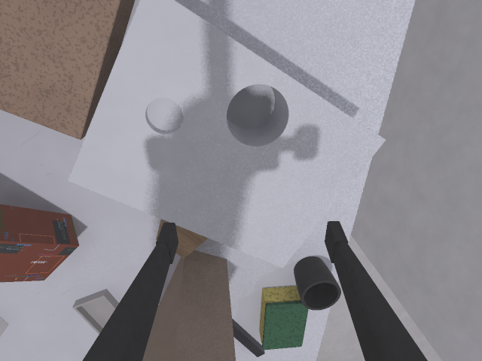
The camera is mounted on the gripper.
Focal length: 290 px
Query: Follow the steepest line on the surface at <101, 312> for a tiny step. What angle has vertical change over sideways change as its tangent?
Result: 0 degrees
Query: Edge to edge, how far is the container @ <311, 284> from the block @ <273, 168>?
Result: 3 in
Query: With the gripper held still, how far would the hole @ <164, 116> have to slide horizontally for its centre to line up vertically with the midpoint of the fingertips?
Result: 3 in
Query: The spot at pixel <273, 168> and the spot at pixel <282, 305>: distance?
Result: 9 in
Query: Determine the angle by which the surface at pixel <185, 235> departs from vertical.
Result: 90 degrees
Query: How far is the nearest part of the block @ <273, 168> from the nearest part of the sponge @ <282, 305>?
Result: 4 in
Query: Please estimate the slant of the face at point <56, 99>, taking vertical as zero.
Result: 90 degrees
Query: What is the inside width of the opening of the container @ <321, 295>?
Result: 2 in
